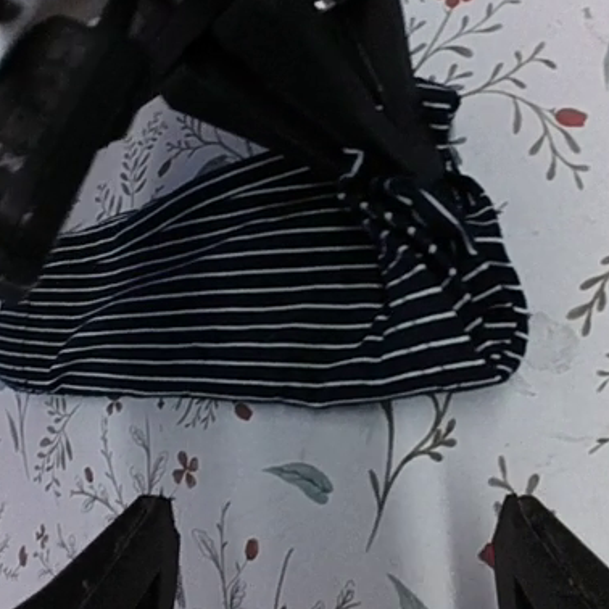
What's the distance from the claw tips to the navy striped underwear at (x=273, y=281)?
Options: 5.4 cm | 10.4 cm | 20.3 cm | 39.4 cm
10.4 cm
